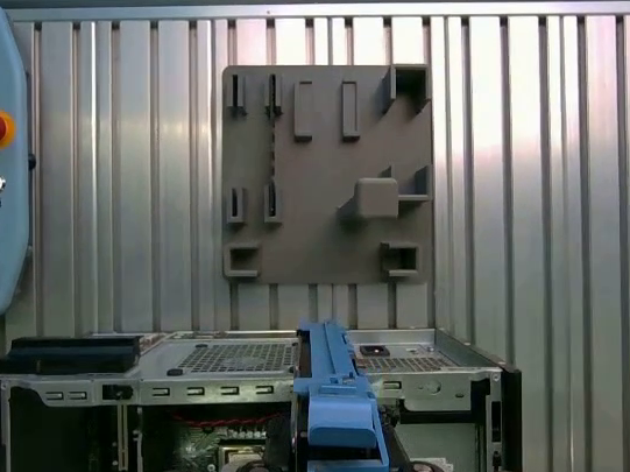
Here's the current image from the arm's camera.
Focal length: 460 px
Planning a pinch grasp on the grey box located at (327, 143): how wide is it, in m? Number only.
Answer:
0.199
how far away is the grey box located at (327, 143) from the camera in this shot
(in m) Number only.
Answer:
0.453
